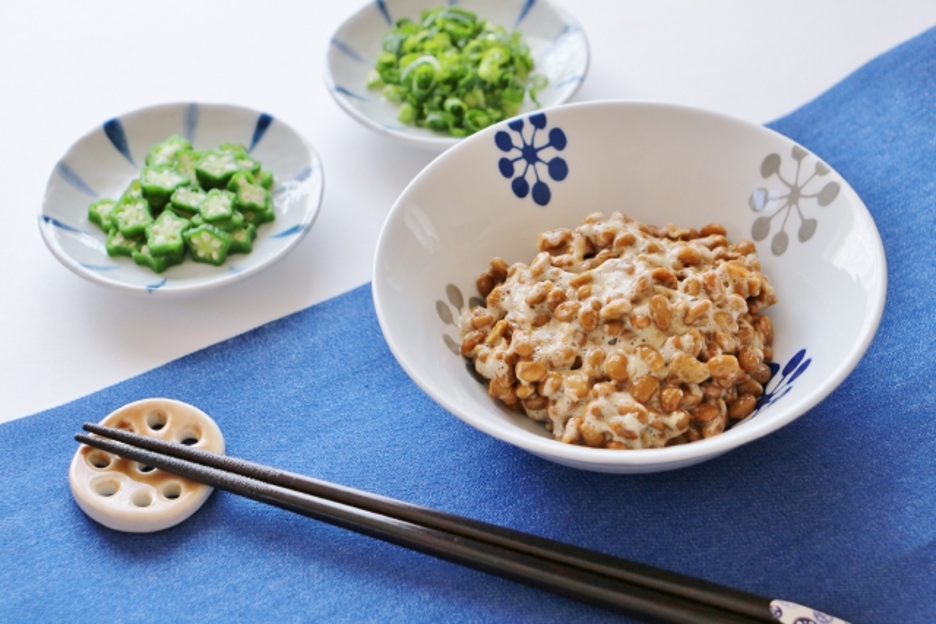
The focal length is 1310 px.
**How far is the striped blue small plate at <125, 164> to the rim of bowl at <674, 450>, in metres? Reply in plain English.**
Straight-line distance, the striped blue small plate at <125, 164> to the rim of bowl at <674, 450>: 0.248 meters.

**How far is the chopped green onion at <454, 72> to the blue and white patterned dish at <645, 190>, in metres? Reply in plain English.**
Straight-line distance, the chopped green onion at <454, 72> to the blue and white patterned dish at <645, 190>: 0.112 meters.

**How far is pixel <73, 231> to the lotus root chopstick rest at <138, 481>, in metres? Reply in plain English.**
Straight-line distance, pixel <73, 231> to the lotus root chopstick rest at <138, 481>: 0.115 meters.

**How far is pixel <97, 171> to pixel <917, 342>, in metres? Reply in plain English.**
Straight-line distance, pixel <97, 171> to pixel <917, 342>: 0.285 meters.

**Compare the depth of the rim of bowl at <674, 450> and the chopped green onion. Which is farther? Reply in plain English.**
Checking the rim of bowl at <674, 450> against the chopped green onion, the farther from the camera turns out to be the chopped green onion.

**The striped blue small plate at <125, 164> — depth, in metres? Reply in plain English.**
The striped blue small plate at <125, 164> lies at roughly 0.476 meters from the camera.

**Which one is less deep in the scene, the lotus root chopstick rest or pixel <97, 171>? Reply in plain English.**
Of the lotus root chopstick rest and pixel <97, 171>, the one in front from the camera's view is the lotus root chopstick rest.

